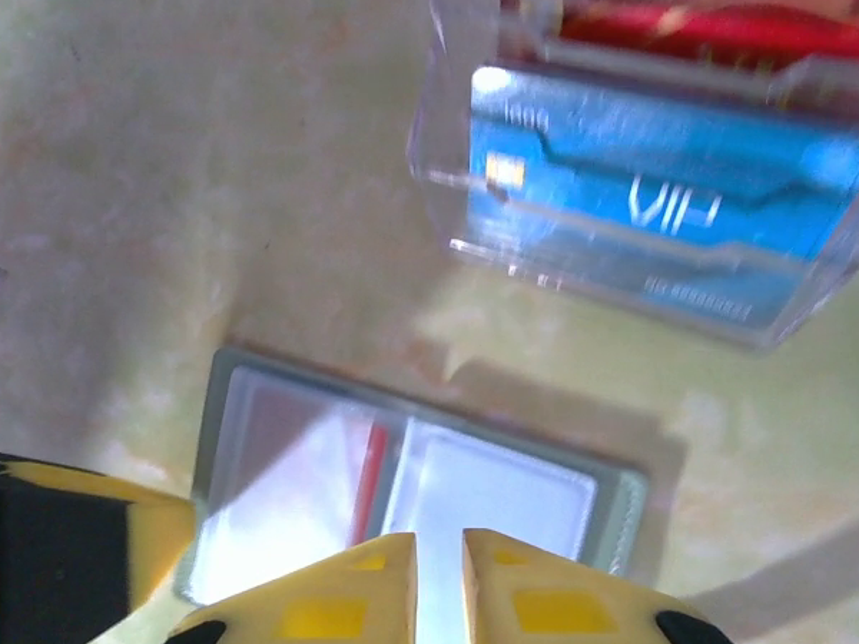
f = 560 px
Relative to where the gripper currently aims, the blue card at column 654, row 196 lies fifty-three millimetres to the right and forty-seven millimetres up.
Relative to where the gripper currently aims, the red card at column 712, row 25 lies fifty-eight millimetres to the right and eighty-four millimetres up.
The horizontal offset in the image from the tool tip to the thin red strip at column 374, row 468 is twenty millimetres to the left.
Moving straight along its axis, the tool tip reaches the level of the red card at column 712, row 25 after sixty-five millimetres.
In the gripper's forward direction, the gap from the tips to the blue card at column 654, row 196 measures sixty-eight millimetres.
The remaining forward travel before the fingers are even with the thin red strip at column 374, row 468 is eighty-three millimetres.
